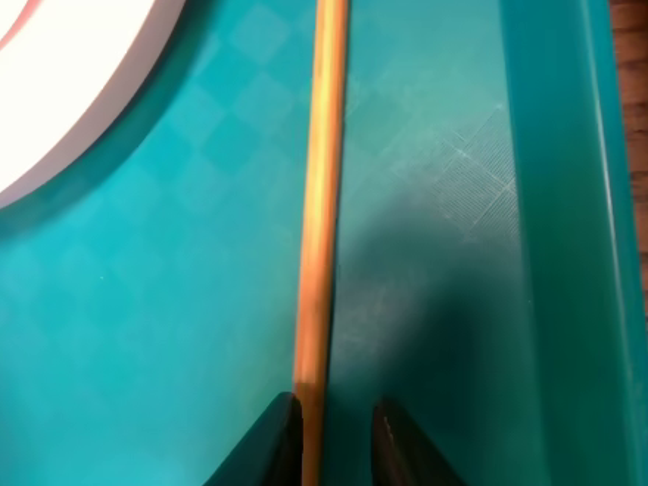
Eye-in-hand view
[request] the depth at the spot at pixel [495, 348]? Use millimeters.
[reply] About 100 millimeters.
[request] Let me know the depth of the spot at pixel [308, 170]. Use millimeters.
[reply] Approximately 111 millimeters.
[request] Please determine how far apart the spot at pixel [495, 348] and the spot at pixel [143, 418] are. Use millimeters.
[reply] Just about 86 millimeters.
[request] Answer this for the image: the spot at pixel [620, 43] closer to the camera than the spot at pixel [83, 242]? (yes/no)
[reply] Yes.
